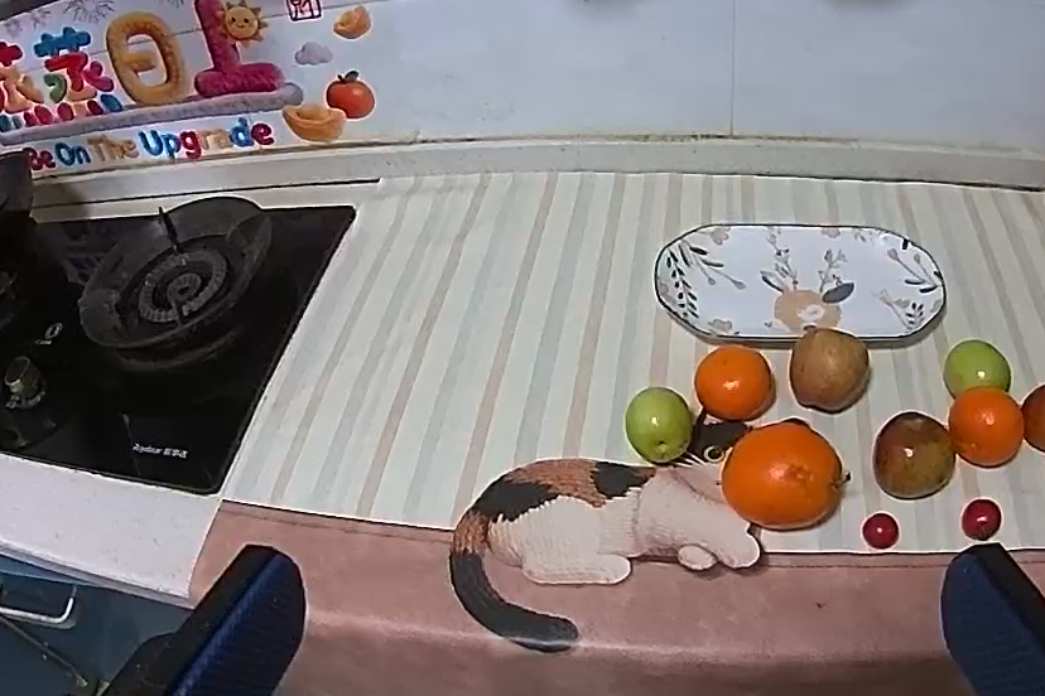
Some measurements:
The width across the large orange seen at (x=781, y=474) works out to 83 mm.
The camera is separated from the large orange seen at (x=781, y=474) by 513 mm.
